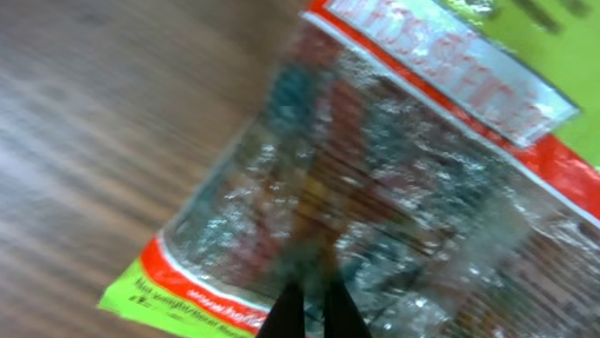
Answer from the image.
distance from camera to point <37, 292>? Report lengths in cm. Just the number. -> 11.3
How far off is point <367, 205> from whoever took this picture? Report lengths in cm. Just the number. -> 9.0
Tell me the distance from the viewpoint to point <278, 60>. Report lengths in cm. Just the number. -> 9.9
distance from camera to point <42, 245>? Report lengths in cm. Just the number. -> 10.8
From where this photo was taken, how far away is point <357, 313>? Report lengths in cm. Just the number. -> 7.5
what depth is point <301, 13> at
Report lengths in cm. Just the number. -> 9.6
